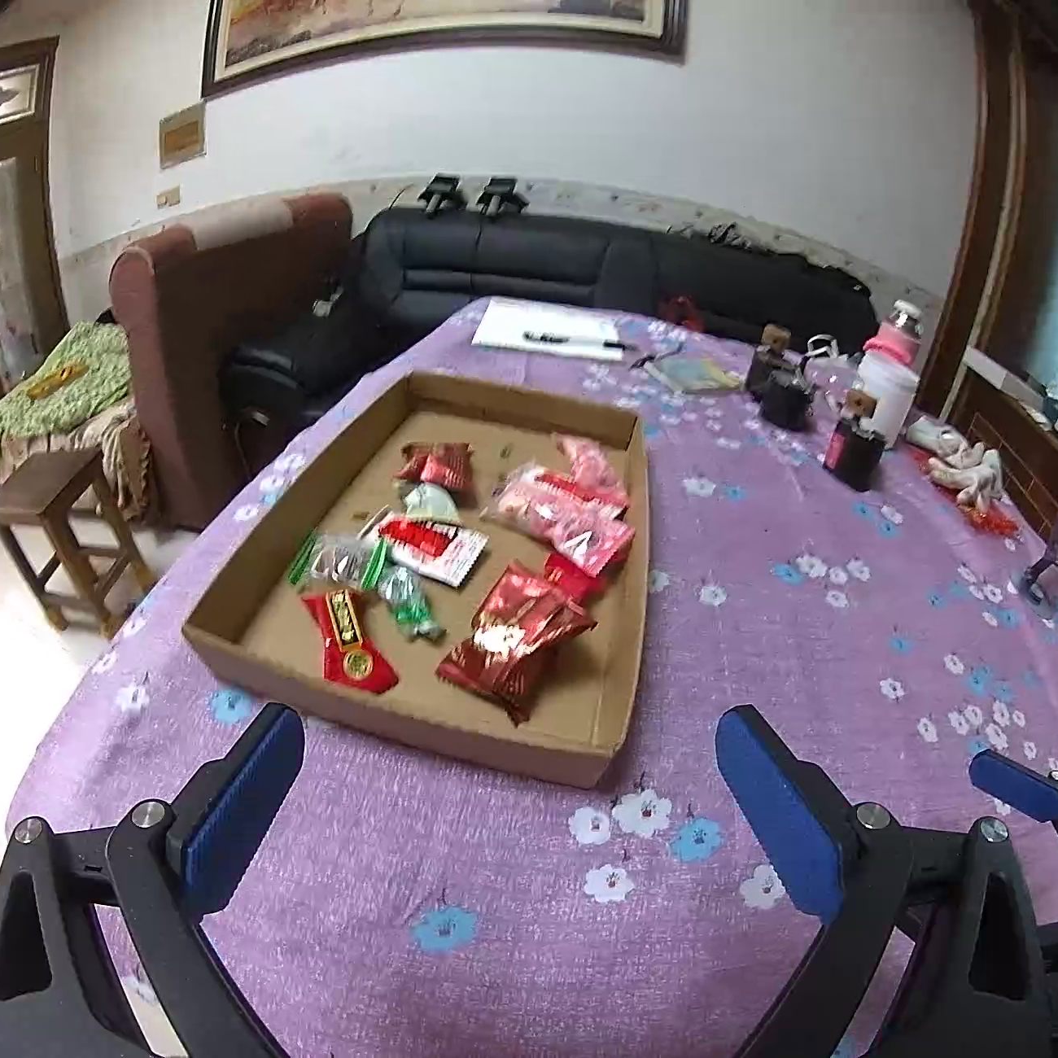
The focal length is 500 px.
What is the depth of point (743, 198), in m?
1.26
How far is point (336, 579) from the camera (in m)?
0.26
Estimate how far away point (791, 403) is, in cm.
47.2
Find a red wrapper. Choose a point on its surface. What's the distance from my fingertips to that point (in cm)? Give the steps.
Where the fingertips would meet: pixel (509, 691), depth ≈ 13.1 cm
Red wrapper: pixel (524, 618), depth ≈ 22.6 cm
Forward = object depth - fingertip depth = 22.6 - 13.1 = 9.5 cm
Right of the fingertips ≈ 0.7 cm
Down from the fingertips ≈ -0.9 cm
Total distance = sqrt(forward^2 + right^2 + down^2) = sqrt(9.5^2 + 0.7^2 + (-0.9)^2) = 9.6 cm
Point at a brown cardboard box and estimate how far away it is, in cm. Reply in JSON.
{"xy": [253, 630], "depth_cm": 24.7}
